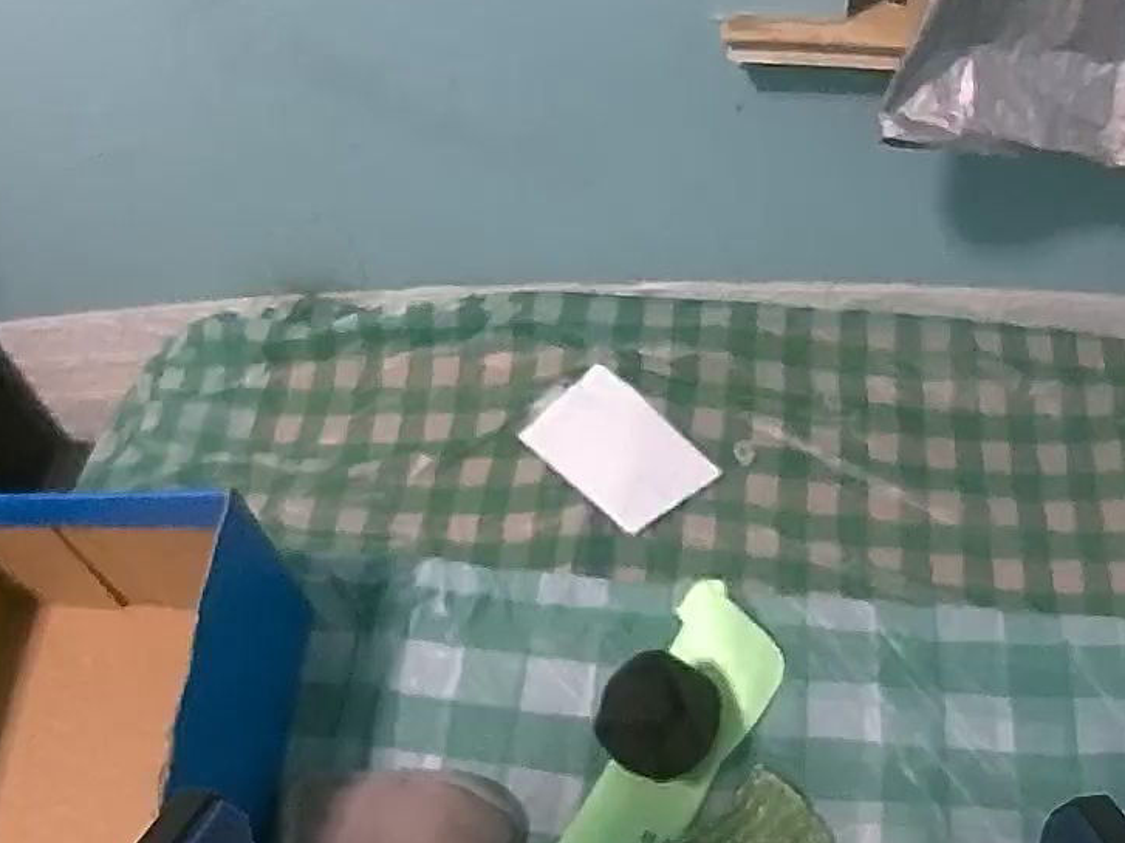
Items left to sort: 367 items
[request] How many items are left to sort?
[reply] There are 367 items left to sort.
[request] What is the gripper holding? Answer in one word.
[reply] Nothing
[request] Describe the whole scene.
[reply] A green checked plastic cover is spread in front of a plain blue-green wall, with a flat white rectangle lying near the middle. Closer to the camera are a dark rounded object over a bright green strip, a blurry pinkish shape, and an open cardboard box with blue outer sides on the left. A wooden ledge and a silvery plastic-like sheet are at the top right.
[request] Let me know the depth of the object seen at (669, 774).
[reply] 391mm, roughly.
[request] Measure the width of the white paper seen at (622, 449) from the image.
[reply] That'd be about 114mm.
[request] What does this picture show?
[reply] It shows a surface with a green checked cover against a blue-green wall, with a white rectangular item, a light green strip, a dark rounded object and an open blue box on it.
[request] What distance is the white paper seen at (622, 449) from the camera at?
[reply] 918mm from the camera.
